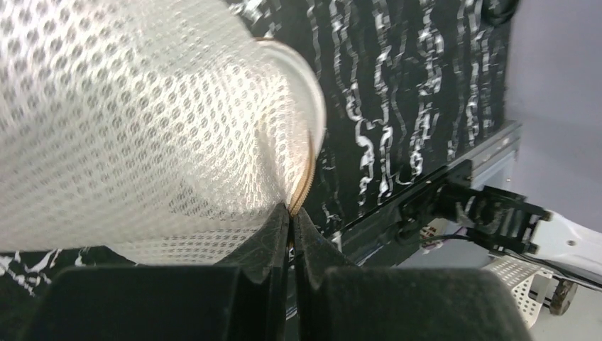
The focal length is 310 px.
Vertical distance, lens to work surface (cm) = 26.7
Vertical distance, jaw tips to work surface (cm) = 15.3
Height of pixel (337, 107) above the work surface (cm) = 0.0
